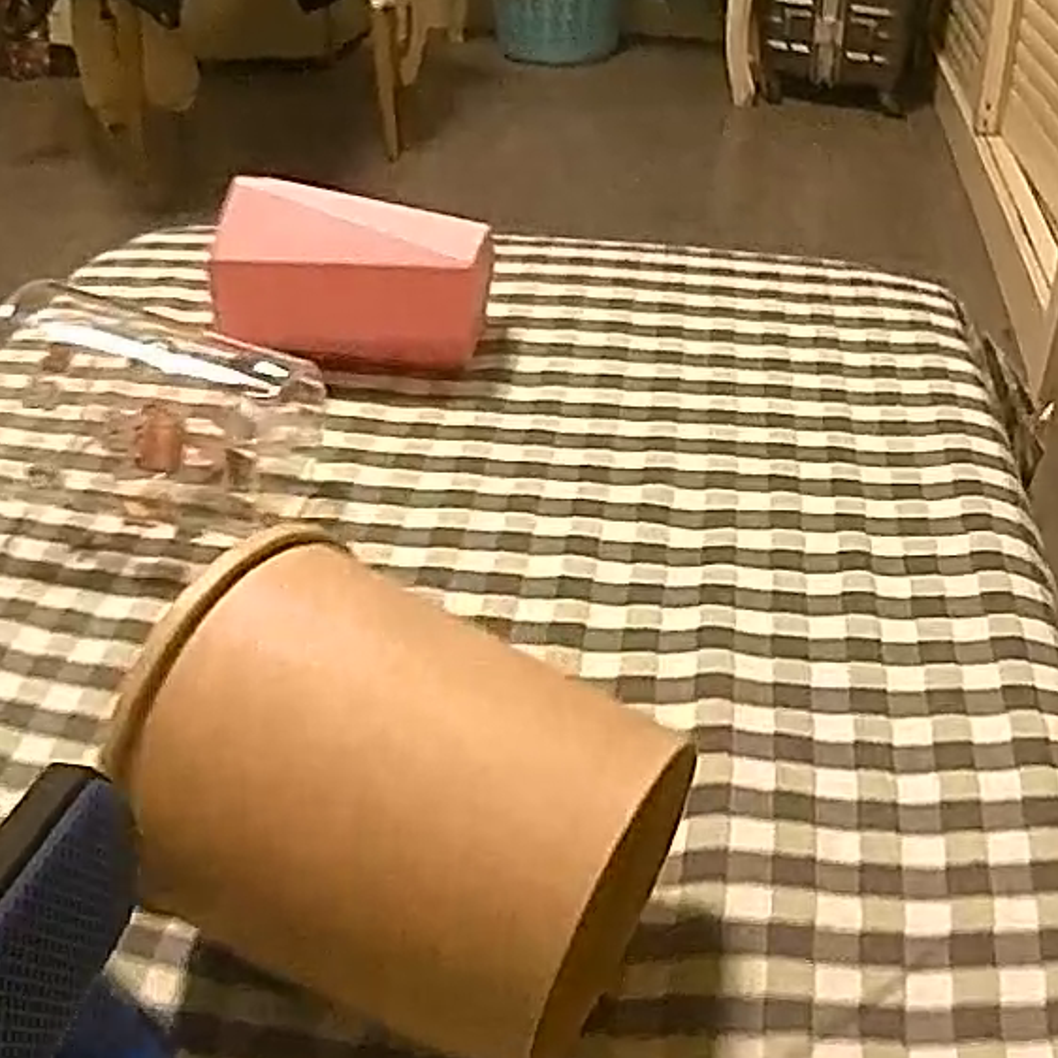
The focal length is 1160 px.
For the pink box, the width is 5.9 cm.
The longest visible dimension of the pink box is 9.9 cm.
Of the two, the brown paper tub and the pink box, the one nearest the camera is the brown paper tub.
